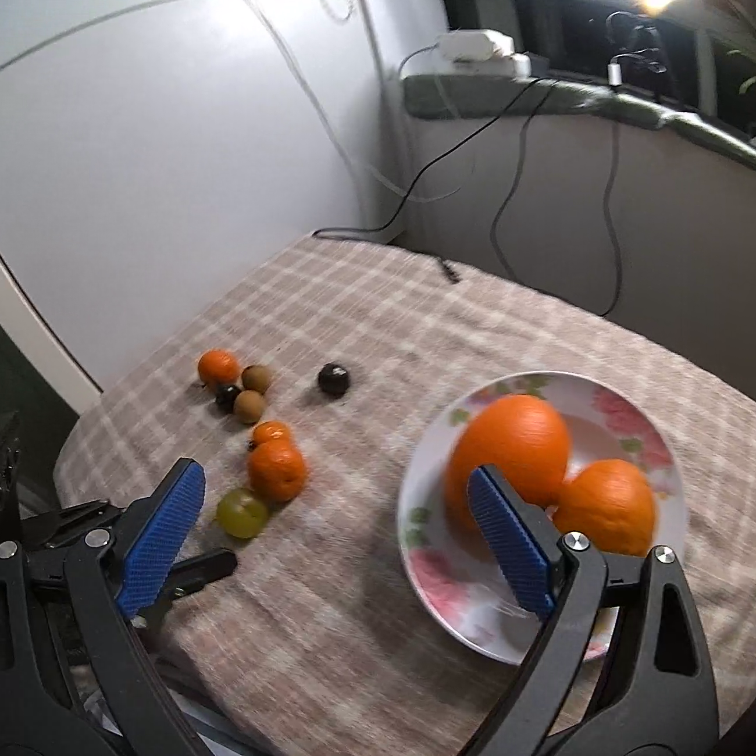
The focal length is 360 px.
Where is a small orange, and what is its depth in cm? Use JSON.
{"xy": [277, 471], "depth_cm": 21.0}
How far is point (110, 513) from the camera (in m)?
0.189
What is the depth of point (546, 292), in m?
0.541
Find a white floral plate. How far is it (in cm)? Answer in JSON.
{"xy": [458, 581], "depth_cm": 15.0}
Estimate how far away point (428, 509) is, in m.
0.178
